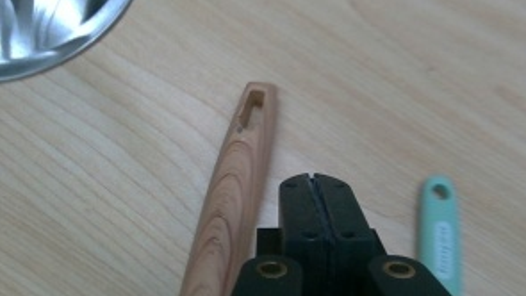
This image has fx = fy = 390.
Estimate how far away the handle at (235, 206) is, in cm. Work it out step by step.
Physical span ≈ 2.3 cm
Opposite edges: (206, 199), (258, 213)
Apparent span = √((258 − 206)² + (213 − 199)²) = 54 px
Distance from the camera = focal length × physical span ÷ apparent span = 390 × 2.3 ÷ 54 = 16.6 cm
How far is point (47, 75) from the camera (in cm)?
19.3
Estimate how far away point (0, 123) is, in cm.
18.4
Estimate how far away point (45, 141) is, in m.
0.181
